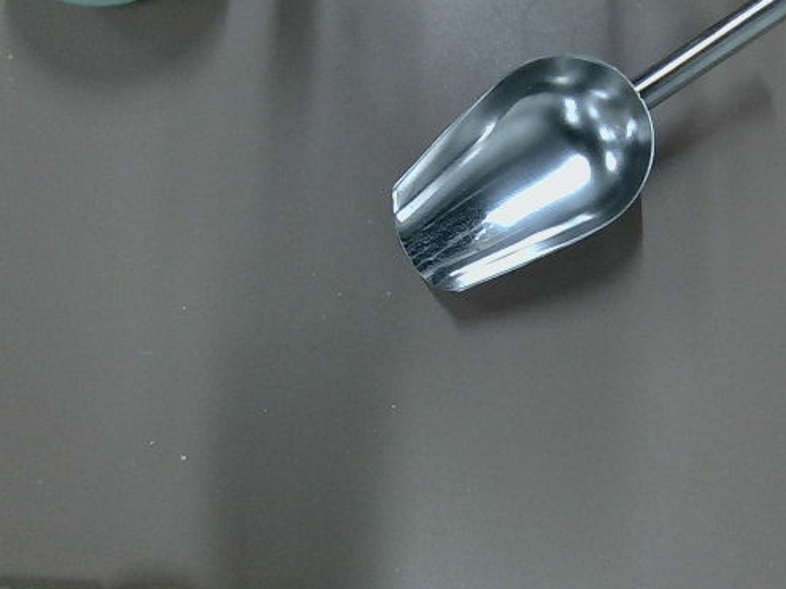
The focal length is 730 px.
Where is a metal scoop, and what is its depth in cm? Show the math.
Location: (543, 161)
Endpoints: (567, 56), (636, 194)
Span in pixels = sqrt((636 - 567)^2 + (194 - 56)^2) = 154 px
Actual span: about 8.1 cm
Depth = focal length * actual span / span in pixels = 730 * 8.1 / 154 = 38.4 cm
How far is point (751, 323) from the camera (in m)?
0.41
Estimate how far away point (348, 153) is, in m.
0.42
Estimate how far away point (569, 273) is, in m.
0.41
